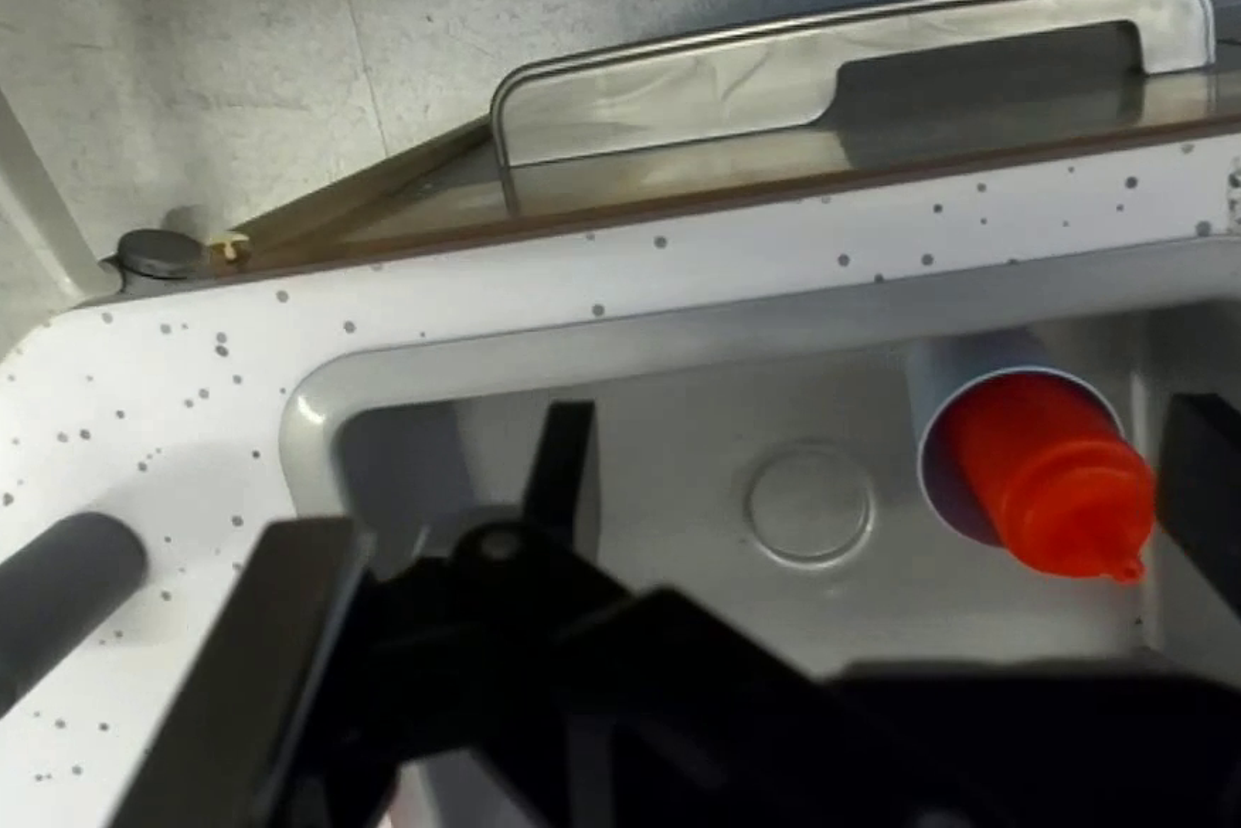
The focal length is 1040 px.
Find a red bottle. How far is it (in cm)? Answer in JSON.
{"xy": [1063, 474], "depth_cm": 21.7}
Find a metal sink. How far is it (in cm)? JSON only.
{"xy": [794, 323], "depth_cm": 23.9}
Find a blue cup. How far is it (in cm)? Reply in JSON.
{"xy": [969, 353], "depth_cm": 25.5}
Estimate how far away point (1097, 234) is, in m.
0.228
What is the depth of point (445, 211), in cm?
28.4
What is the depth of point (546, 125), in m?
0.365
